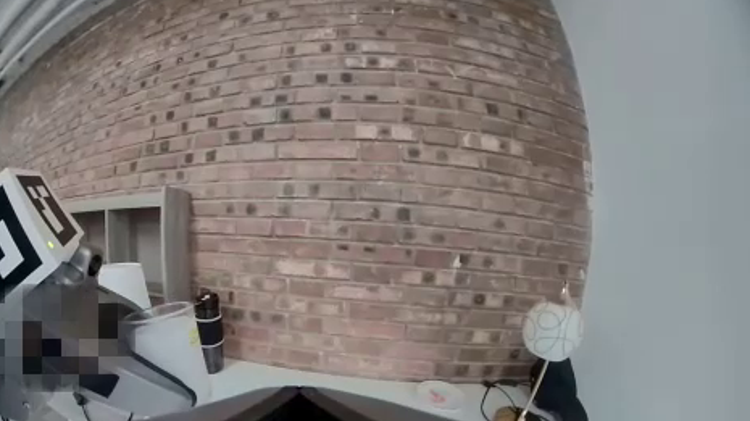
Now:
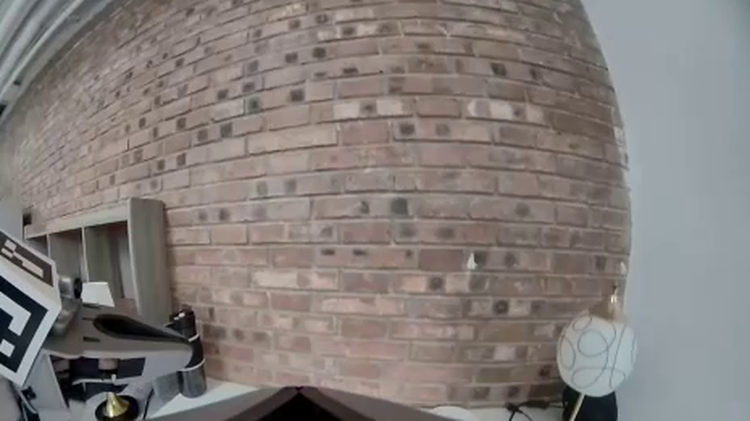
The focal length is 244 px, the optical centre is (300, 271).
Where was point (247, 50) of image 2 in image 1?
[281, 64]
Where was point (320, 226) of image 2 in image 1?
[337, 225]
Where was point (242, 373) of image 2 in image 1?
[257, 352]
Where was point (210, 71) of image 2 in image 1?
[244, 78]
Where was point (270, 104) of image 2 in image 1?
[300, 116]
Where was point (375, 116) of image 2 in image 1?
[389, 139]
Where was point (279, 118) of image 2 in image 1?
[307, 130]
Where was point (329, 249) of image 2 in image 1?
[344, 245]
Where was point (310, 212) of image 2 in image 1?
[329, 213]
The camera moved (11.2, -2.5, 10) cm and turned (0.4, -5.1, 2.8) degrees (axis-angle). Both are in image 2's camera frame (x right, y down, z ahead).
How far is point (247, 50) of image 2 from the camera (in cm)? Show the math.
Same point in image 1: (281, 64)
Lens distortion: too large to triangulate
Depth ≈ 53.6 cm
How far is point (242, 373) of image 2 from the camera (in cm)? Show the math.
Same point in image 1: (257, 352)
Lens distortion: small
With the camera's turn undone = (257, 352) rotated by (-0.4, 5.1, -2.8) degrees = (283, 354)
Parallax in x = 283 - 242 = 41 px
Pixels from centre = 283 - 300 = -17 px
Depth = (focal length · move right - pixels from centre · move ahead) / parallax = (244 · 11.2 - (-17) · 10) / 41 = (2732.8 - (-170)) / 41 = 2902.8 / 41 = 70.8 cm
